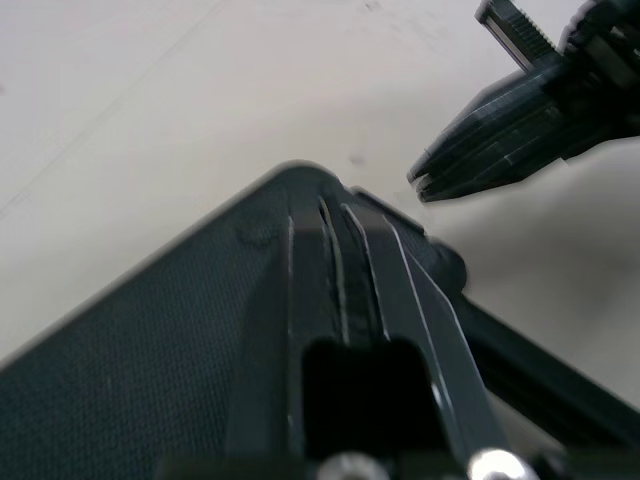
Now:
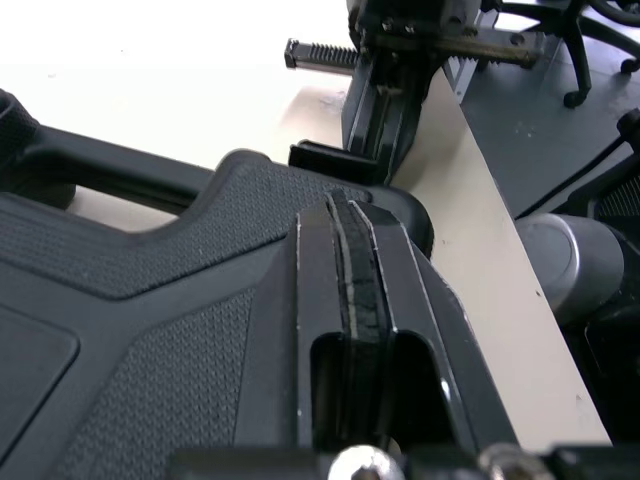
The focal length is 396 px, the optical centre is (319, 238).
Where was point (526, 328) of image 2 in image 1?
out of view
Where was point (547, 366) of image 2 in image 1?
out of view
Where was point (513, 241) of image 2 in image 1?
out of view
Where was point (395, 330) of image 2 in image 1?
on the gripper
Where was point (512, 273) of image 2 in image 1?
out of view
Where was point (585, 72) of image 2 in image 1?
out of view
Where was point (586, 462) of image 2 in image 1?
on the gripper
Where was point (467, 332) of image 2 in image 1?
on the gripper
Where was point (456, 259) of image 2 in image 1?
out of view
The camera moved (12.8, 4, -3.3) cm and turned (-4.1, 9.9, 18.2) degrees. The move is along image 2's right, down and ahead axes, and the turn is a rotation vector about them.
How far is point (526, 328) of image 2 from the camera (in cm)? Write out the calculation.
Match in image 1: out of view, so can't triangulate
Depth by eye ~ 13.4 cm
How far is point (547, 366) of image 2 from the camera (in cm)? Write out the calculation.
Match in image 1: out of view, so can't triangulate
Depth by eye ~ 12.5 cm
